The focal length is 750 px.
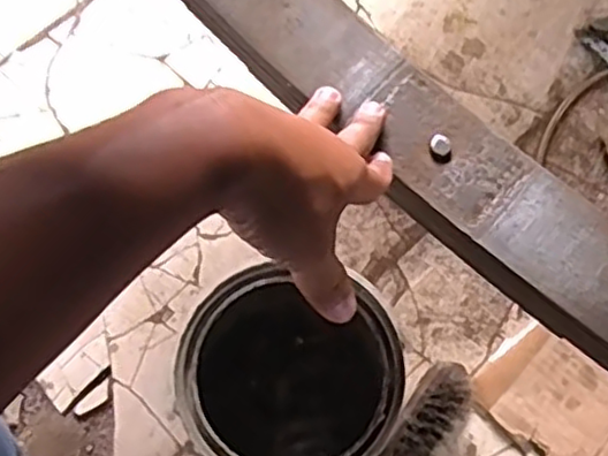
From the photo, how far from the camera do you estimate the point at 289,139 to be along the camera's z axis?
29.2 centimetres

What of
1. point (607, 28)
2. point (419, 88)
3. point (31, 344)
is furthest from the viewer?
point (607, 28)

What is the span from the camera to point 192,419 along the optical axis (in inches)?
19.65

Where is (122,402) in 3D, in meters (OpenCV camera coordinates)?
(-0.153, 0.147, 0.644)

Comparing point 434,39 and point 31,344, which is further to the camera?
point 434,39

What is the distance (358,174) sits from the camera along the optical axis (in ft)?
1.109

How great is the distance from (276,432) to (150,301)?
0.542 feet

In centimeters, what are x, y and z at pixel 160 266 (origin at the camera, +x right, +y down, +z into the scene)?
(-13.0, 3.4, 68.7)

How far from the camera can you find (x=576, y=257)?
421 mm

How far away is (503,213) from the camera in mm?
430

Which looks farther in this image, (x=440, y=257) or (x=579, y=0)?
(x=579, y=0)

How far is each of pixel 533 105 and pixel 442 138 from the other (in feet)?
1.058

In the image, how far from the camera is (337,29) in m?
0.447

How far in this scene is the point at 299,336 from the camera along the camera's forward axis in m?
0.633

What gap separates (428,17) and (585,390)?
38.3cm

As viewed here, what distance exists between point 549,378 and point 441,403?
0.359 feet

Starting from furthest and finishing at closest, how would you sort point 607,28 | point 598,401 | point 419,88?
point 607,28 > point 598,401 > point 419,88

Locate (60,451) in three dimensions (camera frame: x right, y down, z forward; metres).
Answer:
(-0.203, 0.186, 0.637)

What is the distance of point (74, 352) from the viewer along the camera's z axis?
2.187 feet

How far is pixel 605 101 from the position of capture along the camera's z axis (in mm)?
719

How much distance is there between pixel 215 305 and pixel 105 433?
0.206 m

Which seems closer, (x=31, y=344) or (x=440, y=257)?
(x=31, y=344)

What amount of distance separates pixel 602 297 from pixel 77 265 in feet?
0.954
